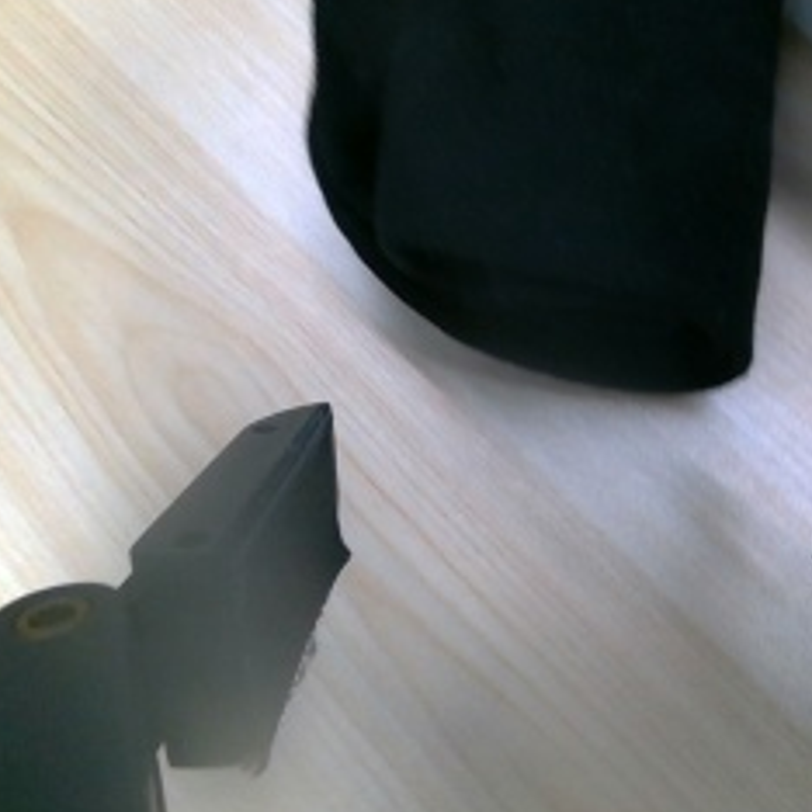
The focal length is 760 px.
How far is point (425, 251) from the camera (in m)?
0.106
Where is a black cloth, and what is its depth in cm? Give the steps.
Location: (543, 119)
Edge pixels: (324, 190), (765, 190)
Apparent span = 765 - 324 = 441 px
Physical span: about 7.0 cm
Distance from the camera = focal length * physical span / apparent span = 760 * 7.0 / 441 = 12.1 cm
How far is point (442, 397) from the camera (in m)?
0.144
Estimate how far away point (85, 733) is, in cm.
5.2
